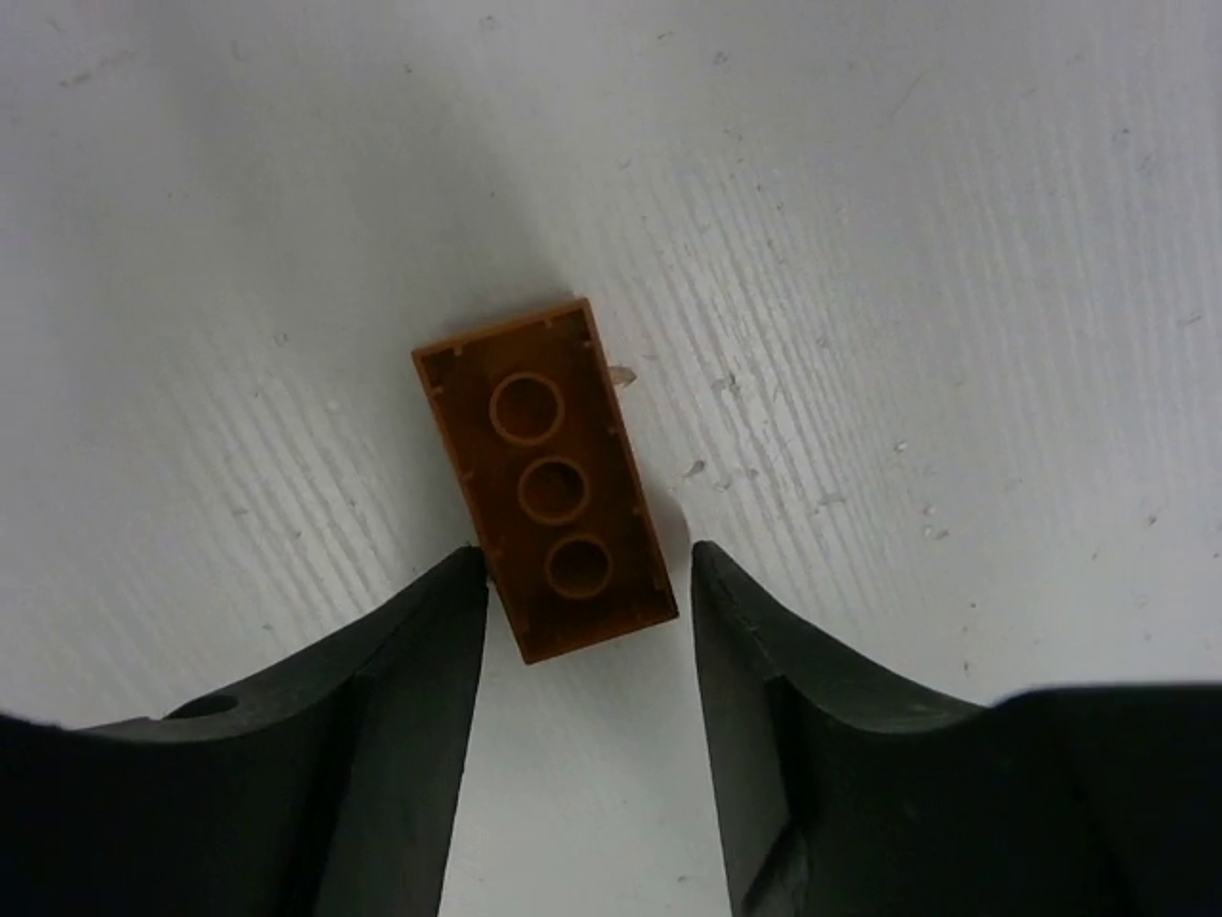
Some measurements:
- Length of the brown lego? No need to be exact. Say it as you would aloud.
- six centimetres
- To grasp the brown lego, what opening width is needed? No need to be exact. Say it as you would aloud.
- three centimetres
